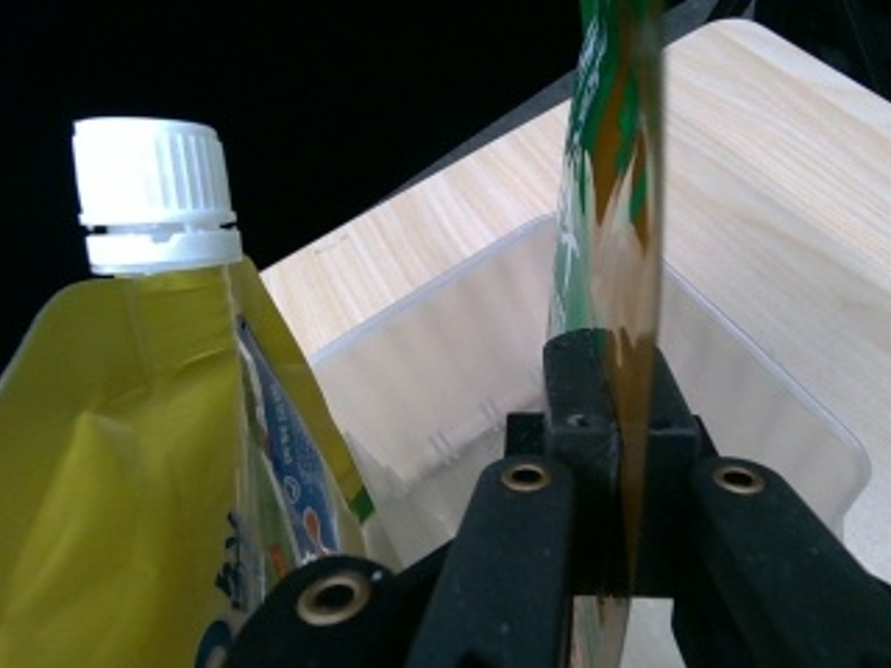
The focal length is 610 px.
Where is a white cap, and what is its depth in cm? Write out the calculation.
Pixel: (148, 160)
Edge pixels: (150, 122), (163, 269)
Size in pixels = sqrt((163 - 150)^2 + (269 - 122)^2) = 148 px
True size ≈ 2.1 cm
Distance from the camera = focal length * true size / size in pixels = 610 * 2.1 / 148 = 8.7 cm
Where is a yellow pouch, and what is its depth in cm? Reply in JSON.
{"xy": [96, 480], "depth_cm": 6.8}
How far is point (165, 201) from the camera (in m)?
0.085
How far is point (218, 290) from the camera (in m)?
0.094
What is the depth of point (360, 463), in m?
0.228
